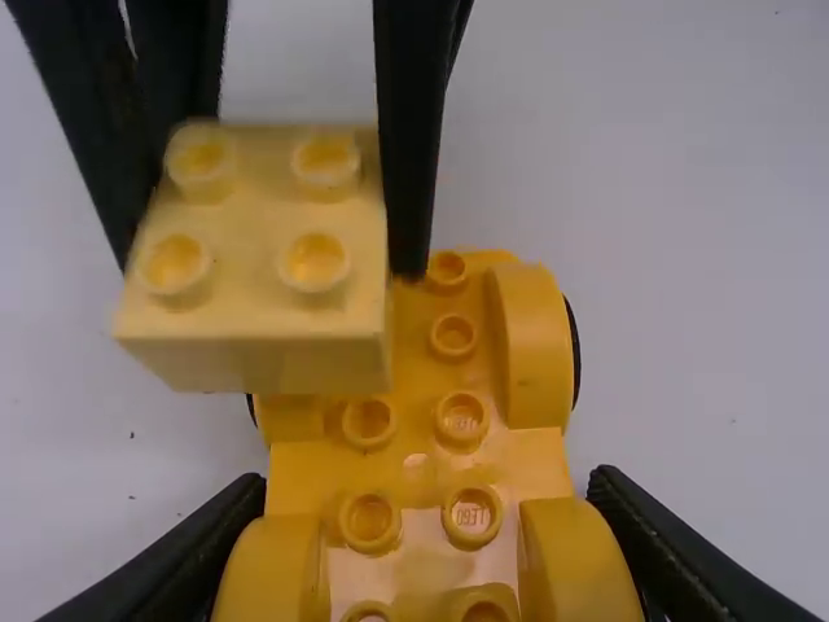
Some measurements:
Query: width check, the paler yellow block near (257, 279) vs 1 cm: is it wider
(a) Yes (b) No
Result: (a) Yes
